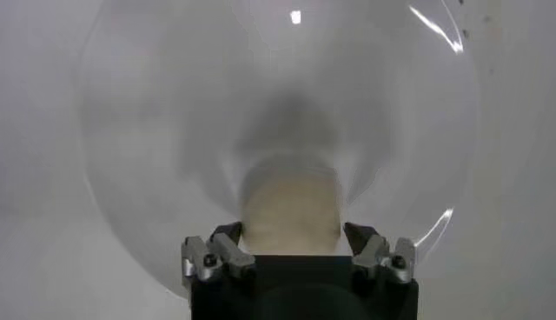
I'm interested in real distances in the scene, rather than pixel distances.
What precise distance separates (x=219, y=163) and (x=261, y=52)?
0.10 metres

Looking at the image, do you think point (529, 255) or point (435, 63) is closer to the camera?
point (435, 63)

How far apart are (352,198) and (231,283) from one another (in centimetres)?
14.4

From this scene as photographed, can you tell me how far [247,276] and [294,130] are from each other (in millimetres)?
132

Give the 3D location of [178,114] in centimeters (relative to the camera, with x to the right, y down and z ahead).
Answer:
(-8.2, -3.7, 22.7)

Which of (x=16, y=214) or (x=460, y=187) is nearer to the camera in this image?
(x=16, y=214)

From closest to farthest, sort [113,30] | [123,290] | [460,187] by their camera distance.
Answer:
[113,30], [123,290], [460,187]

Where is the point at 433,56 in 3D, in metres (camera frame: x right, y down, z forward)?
(0.134, -0.092, 0.248)

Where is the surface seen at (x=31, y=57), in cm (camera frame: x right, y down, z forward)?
(-19.0, -7.9, 21.5)

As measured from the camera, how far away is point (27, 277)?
224 mm

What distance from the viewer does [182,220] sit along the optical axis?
23.3 cm

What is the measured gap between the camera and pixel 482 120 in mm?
265

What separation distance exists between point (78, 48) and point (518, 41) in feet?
1.25

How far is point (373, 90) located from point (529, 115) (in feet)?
0.53

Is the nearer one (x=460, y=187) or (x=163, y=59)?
(x=163, y=59)

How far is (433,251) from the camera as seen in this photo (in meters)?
0.27

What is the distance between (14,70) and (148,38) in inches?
4.08

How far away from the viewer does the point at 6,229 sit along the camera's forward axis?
220 millimetres

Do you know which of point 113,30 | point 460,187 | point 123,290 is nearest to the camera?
point 113,30

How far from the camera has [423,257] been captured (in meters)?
0.27

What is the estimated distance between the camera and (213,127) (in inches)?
9.15

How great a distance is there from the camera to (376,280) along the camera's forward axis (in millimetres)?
145

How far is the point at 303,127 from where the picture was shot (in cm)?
24.2
